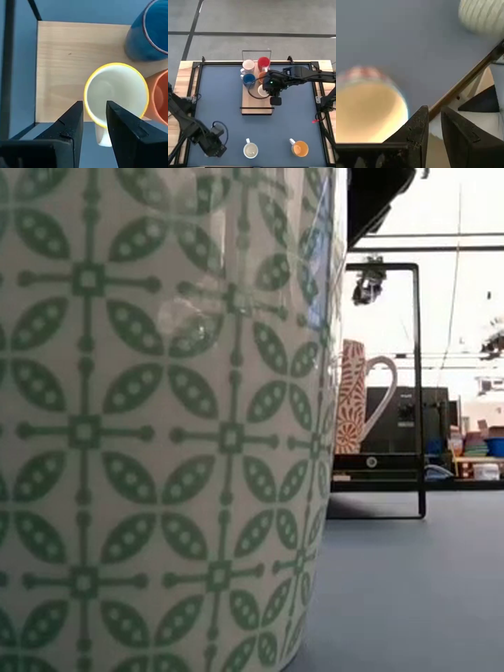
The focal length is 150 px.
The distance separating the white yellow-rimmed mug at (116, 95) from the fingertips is 18.0 centimetres.
